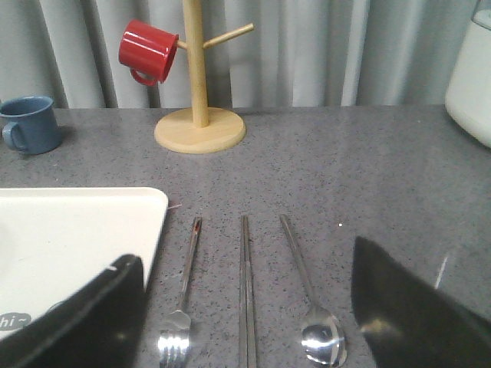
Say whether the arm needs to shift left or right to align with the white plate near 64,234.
left
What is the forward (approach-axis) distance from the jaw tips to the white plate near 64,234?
271 mm
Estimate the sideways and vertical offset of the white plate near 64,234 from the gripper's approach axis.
203 mm to the left / 137 mm down
